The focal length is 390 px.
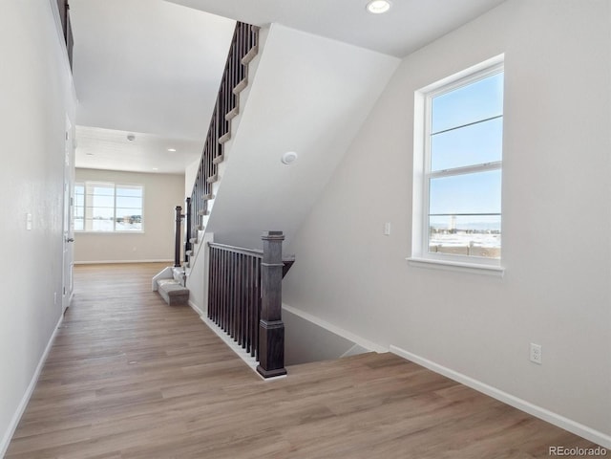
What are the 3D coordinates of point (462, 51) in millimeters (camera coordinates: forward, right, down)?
(2789, 1131, -1282)

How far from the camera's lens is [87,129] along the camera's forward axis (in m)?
6.75

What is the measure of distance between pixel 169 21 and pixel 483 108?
2.90 m

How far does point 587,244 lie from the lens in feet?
6.75

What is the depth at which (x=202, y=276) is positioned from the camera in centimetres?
478

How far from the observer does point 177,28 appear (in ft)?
12.3

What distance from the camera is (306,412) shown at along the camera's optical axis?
2236 mm

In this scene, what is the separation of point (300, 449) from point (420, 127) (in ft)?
8.27

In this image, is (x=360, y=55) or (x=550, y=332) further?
(x=360, y=55)

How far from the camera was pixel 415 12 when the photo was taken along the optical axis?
8.57 feet

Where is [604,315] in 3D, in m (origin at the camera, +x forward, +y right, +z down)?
(1.98, 1.53, 0.44)

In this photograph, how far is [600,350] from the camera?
6.56ft

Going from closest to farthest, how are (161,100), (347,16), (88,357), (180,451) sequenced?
(180,451) < (347,16) < (88,357) < (161,100)

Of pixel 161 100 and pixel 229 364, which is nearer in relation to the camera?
pixel 229 364

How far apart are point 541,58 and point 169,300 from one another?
486 centimetres

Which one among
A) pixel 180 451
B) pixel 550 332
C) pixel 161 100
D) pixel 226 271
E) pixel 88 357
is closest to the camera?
pixel 180 451

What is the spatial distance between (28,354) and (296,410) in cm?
169

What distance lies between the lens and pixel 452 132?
301 centimetres

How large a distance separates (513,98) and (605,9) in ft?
1.94

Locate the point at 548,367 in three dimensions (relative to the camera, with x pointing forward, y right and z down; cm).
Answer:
(223, 140, 79)

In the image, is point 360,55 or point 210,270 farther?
point 210,270

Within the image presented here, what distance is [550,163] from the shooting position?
87.9 inches

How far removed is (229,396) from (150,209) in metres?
9.95
